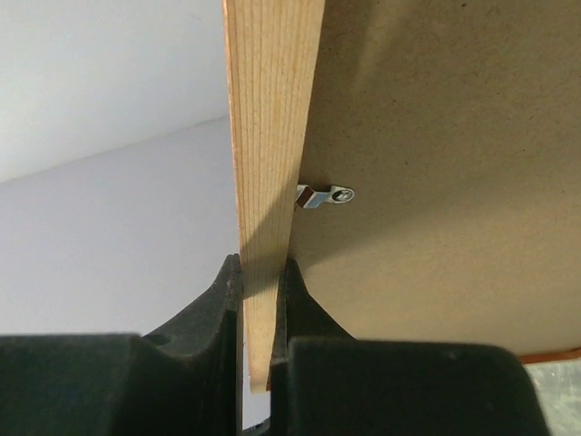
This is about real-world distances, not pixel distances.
**Question:** What's the spatial distance between the point at [437, 69] and the point at [136, 180]? Reply in plain English.
**Answer:** 76.8 cm

**Question:** Is the point at [172, 340] at less than 4 cm from the camera? Return a boolean.
**Answer:** false

**Question:** What is the depth value of the point at [341, 207]? Reply in plain English.
**Answer:** Close to 14.1 cm.

**Question:** Let me know how far beyond the point at [563, 135] the point at [136, 180] sits along the viewing direction. Reply in plain English.
**Answer:** Something like 65.0 cm.

**Question:** Which one is more distant from the lens: the point at [533, 127] or the point at [569, 211]? Reply in plain English.
**Answer:** The farther one is the point at [569, 211].

**Question:** In this picture, how far from the camera is the point at [437, 69]? Reply in plain English.
**Answer:** Depth: 10.6 cm.

